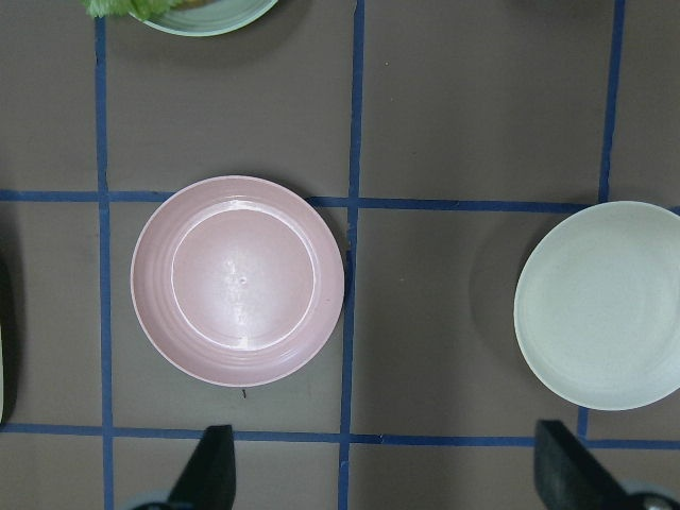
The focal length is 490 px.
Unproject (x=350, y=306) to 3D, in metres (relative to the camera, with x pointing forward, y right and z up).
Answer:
(0.495, 0.007, -0.050)

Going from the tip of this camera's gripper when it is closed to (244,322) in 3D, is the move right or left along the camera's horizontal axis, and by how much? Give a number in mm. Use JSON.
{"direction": "left", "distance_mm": 111}

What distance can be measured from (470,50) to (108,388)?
0.490m

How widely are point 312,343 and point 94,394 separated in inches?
9.14

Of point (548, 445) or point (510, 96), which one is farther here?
point (510, 96)

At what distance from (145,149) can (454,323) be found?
349 millimetres

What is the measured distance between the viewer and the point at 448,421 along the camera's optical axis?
0.506 metres

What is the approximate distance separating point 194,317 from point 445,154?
29.5 cm

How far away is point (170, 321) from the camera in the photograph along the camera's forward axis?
0.489 m

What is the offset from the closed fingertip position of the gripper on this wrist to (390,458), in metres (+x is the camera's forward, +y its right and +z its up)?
(0.350, 0.037, -0.151)

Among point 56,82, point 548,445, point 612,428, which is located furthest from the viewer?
point 612,428

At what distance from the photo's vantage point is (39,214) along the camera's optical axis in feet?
1.586

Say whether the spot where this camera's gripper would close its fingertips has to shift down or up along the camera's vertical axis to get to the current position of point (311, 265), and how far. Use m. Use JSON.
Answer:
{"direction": "up", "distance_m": 0.049}

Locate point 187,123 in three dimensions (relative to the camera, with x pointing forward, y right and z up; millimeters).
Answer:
(475, -150, 129)

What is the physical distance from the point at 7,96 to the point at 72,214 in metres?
0.127

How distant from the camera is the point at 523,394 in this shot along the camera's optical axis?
50.3cm

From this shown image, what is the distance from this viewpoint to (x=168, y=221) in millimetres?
476

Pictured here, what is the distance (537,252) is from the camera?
46.2 cm

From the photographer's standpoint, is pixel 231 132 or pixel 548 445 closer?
pixel 548 445

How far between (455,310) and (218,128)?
0.294 m

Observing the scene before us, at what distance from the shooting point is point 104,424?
50.7 cm

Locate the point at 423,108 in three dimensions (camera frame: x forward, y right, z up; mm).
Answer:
(474, 77, 142)

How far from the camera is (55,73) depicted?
469 millimetres

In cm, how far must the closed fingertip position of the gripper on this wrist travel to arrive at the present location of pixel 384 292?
33.4

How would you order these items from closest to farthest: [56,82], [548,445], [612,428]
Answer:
[548,445]
[56,82]
[612,428]

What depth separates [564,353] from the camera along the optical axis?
0.491 m
